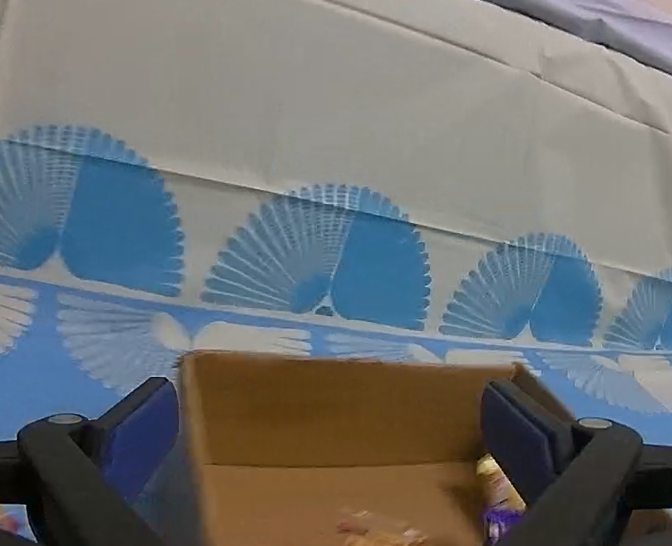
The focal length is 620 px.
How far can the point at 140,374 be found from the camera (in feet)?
1.882

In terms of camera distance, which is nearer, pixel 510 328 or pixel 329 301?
pixel 329 301

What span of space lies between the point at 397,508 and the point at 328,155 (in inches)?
15.20

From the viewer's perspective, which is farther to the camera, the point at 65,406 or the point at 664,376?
the point at 664,376

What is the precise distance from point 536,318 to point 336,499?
48.3 cm

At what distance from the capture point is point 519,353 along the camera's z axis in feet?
2.638

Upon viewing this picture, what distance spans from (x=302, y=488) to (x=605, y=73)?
0.692 metres

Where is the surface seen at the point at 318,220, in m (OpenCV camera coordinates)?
(-0.020, -0.058, 0.688)

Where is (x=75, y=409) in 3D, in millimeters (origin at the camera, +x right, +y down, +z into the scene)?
(-227, 121, 498)

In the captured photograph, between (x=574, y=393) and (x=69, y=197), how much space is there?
63.8 cm

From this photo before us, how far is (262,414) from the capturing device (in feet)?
1.442

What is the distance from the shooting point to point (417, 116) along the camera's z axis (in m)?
0.701

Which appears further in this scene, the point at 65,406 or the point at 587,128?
the point at 587,128

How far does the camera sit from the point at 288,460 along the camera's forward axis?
1.535 feet

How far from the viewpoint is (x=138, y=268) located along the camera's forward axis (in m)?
0.628

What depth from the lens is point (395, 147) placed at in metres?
0.701

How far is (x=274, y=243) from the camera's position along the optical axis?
2.214 ft

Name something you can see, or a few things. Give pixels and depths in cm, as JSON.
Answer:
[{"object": "upright backrest", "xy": [351, 118], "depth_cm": 67.5}, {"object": "wrapped snack", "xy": [380, 530], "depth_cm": 42.9}]
